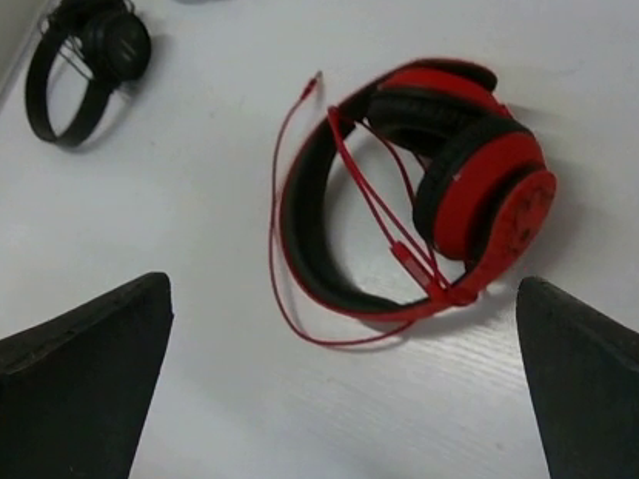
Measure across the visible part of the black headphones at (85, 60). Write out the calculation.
Real size ≈ 17.2 cm
Edge pixels: (35, 133), (127, 0)
Size in the image = √((127 - 35)² + (133 - 0)²) = 162 px
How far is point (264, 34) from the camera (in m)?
0.56
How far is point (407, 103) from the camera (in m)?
0.36
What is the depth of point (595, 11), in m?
0.42
